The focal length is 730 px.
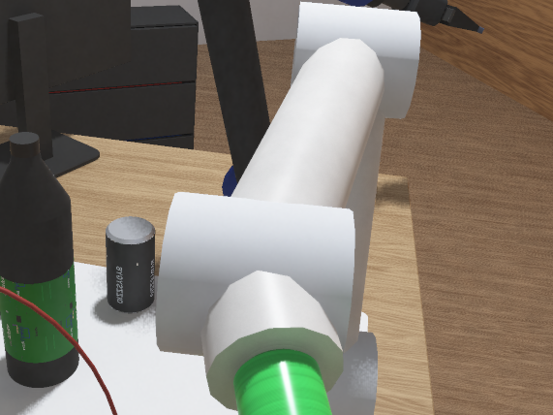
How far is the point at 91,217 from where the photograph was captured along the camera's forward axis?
1208 millimetres

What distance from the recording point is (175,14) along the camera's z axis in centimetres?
194.7

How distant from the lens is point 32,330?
82.1 cm

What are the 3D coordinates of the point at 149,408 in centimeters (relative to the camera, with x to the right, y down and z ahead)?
(-15.0, 23.7, 85.8)

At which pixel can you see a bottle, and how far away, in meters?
[34,267], 0.779 meters

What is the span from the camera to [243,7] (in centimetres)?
92.7

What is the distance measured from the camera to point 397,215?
1.311 metres

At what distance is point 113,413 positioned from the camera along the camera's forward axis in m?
0.659

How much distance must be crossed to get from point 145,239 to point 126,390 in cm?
19.4

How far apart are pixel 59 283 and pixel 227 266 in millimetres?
470

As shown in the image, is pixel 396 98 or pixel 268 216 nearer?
pixel 268 216

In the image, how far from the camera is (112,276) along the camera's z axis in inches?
38.34

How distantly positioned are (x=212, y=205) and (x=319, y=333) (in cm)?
9.9

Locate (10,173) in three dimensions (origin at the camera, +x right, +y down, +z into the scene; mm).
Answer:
(-279, -36, 750)

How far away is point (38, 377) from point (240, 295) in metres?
0.564

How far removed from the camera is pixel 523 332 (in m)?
2.190

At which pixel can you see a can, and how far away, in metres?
[130, 264], 0.956 metres
